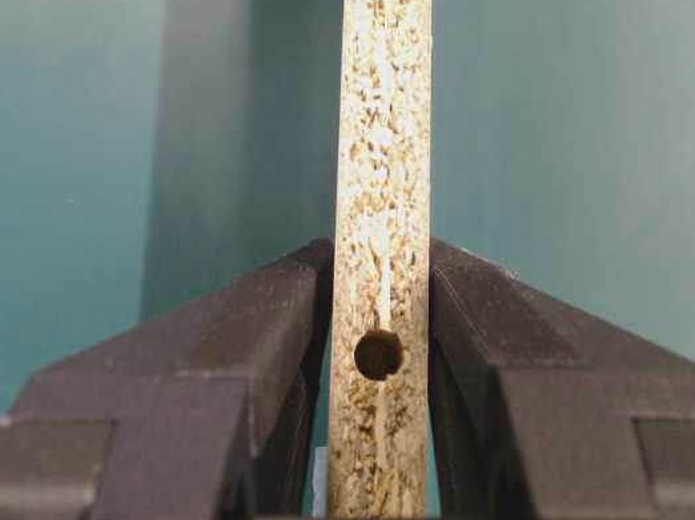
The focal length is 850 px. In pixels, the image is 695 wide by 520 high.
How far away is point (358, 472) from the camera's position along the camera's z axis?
0.140m

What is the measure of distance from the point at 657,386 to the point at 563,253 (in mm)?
106

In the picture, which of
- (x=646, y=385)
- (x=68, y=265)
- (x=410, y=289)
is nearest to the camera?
(x=646, y=385)

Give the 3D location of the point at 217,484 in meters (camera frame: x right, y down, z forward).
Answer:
(-0.010, 0.018, 0.067)

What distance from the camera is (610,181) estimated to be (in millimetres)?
186

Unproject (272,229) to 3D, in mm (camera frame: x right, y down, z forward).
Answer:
(-16, -7, 180)

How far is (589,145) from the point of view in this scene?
187 millimetres

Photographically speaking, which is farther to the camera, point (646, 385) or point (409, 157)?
point (409, 157)

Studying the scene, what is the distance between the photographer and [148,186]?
181mm

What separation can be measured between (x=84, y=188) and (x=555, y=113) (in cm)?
10.4

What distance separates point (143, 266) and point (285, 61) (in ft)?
0.180

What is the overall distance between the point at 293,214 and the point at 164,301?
33mm

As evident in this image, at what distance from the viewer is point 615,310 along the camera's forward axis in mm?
180

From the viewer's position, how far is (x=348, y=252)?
15.0cm

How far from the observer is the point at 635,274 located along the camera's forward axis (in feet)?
0.597

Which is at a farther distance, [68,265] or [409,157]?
[68,265]

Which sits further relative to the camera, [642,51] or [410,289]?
[642,51]

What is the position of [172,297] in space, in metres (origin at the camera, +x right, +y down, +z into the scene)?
(-0.037, 0.008, 0.177)

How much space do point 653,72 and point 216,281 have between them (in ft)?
0.356

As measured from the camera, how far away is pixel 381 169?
0.153 m

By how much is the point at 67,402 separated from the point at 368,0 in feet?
0.342

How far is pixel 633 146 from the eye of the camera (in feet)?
0.614

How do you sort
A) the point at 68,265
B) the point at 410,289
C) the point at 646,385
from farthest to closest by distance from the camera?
1. the point at 68,265
2. the point at 410,289
3. the point at 646,385
